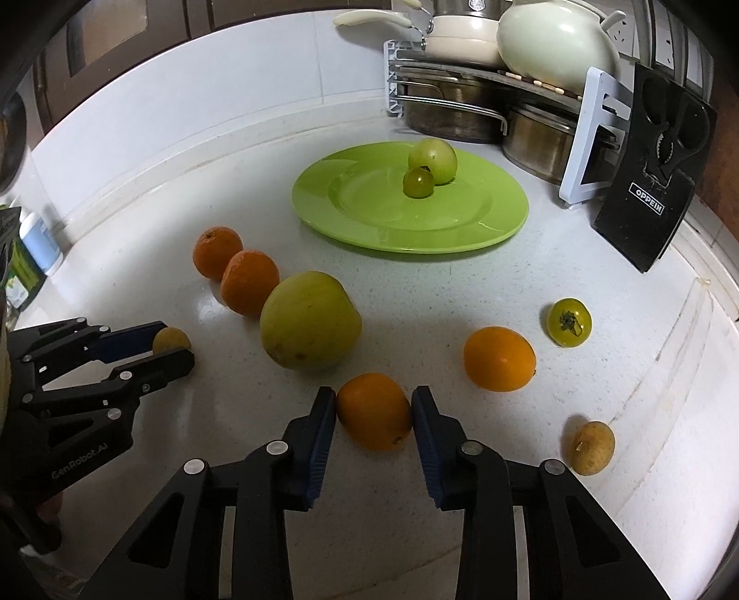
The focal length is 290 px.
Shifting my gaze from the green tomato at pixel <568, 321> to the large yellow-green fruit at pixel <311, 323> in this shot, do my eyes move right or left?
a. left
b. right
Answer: a
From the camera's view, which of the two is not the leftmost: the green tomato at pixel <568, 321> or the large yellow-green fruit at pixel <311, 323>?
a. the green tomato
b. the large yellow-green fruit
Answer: a
